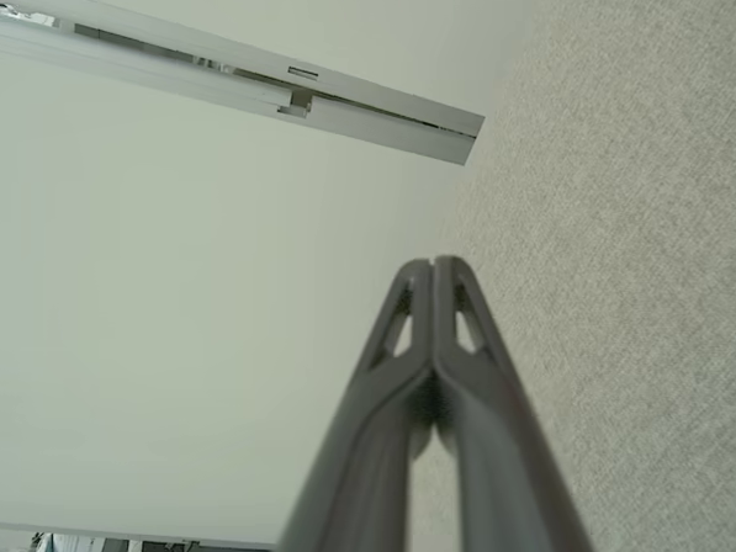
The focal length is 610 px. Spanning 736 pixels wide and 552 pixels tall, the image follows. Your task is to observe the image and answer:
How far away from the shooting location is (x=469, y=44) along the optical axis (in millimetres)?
698

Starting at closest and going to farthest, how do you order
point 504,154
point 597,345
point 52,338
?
point 597,345
point 504,154
point 52,338

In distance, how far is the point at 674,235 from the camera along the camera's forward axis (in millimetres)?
204

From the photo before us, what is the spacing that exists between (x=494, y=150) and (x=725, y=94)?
0.197 meters

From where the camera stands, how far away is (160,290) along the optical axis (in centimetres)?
91.9

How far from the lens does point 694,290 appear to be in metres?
0.191

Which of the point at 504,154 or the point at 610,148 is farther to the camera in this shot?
the point at 504,154

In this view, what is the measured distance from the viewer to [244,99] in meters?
0.736

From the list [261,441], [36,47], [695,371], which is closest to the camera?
[695,371]

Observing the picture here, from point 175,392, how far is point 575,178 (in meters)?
0.915

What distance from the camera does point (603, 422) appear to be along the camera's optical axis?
0.225 meters

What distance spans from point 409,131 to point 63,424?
0.784 metres

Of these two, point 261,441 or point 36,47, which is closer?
point 36,47

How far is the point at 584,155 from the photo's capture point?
0.268 metres

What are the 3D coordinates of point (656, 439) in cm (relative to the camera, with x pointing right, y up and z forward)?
(9.4, -5.4, 19.9)

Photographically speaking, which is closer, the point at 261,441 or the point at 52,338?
the point at 52,338

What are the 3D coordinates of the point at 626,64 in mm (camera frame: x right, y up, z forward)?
(111, 91, 250)

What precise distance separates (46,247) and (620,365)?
2.745ft

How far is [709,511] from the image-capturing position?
0.576 ft

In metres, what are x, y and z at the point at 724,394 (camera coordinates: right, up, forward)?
(0.105, -0.035, 0.176)

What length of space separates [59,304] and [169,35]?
455 mm

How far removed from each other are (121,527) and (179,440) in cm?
27.3

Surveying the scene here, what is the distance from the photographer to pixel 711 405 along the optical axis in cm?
17.9
